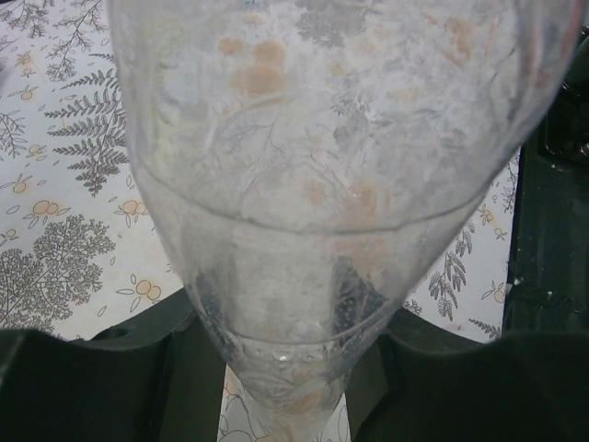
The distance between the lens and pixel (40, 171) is 26.0 cm.
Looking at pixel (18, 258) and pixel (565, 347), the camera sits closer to pixel (565, 347).
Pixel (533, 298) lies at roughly 25.5 cm from the camera.
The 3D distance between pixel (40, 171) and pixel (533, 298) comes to 36.7 cm.
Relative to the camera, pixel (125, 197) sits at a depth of 25.7 cm.
